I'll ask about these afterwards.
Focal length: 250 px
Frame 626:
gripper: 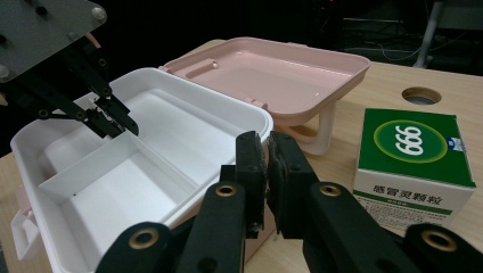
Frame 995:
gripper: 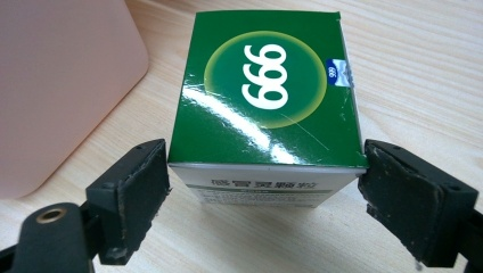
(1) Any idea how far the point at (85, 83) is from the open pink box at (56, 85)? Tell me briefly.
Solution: That's roughly 1.8 cm.
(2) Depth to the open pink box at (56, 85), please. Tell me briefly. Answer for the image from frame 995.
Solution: It's 14.3 cm away.
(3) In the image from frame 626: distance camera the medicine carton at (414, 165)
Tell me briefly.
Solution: 19.4 cm.
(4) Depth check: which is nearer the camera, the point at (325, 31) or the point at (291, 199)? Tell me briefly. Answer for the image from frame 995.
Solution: The point at (325, 31), it seems.
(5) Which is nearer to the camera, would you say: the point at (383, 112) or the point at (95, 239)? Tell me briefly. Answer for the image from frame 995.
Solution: the point at (95, 239)
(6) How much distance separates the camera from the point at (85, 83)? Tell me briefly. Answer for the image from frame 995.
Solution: Close to 15.9 cm.
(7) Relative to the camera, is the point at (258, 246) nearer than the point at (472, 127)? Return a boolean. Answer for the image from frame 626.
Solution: true
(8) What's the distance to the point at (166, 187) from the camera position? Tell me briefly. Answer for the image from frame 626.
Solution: Around 18.8 cm.
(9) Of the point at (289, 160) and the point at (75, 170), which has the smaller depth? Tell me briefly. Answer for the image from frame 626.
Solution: Pretty sure it's the point at (289, 160).
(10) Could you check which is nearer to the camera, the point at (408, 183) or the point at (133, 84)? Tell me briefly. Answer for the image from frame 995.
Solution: That would be the point at (408, 183).
